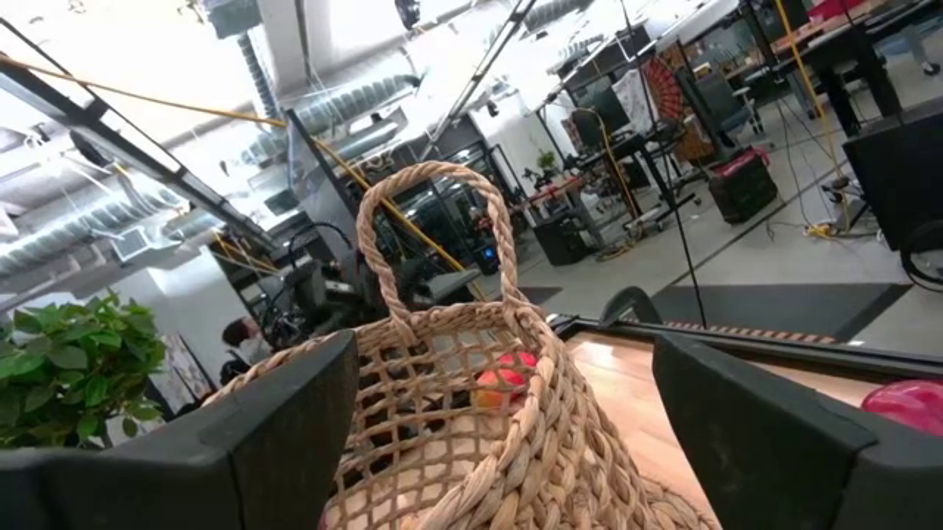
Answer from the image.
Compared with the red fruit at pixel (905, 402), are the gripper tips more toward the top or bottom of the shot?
Top.
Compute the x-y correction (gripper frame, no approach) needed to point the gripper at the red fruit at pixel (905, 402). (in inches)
Right 10.2 in, down 4.9 in.
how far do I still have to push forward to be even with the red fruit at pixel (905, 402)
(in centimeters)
14.7 cm.
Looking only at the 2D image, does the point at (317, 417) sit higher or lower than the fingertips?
Lower.
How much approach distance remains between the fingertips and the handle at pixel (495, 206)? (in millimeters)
201 mm.
